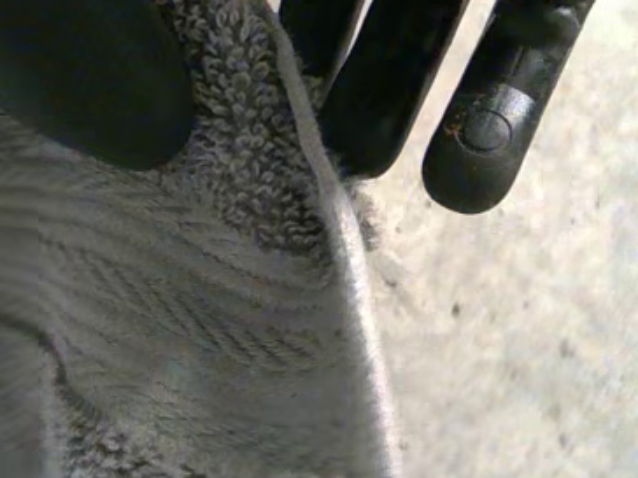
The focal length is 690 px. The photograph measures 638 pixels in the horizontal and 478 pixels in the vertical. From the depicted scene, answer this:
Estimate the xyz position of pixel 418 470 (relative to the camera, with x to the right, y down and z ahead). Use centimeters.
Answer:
(8.2, 19.3, 60.0)

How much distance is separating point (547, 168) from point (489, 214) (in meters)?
0.078

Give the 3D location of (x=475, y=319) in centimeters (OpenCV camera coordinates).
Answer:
(13.8, 7.1, 63.6)

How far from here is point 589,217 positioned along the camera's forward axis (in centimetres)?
68.1

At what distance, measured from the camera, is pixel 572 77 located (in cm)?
71.3

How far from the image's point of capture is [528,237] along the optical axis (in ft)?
2.176

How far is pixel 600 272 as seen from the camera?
671 millimetres

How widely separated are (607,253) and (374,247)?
0.226 meters

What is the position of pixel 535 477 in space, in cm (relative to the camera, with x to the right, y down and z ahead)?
(18.3, 20.2, 61.9)

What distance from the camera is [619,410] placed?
25.44 inches

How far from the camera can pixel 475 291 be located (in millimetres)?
642

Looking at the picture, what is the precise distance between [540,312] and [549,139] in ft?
0.560

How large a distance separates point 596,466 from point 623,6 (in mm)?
467

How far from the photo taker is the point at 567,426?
634 mm

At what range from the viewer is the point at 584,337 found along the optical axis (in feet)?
2.146

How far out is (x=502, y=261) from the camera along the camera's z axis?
65.3 cm
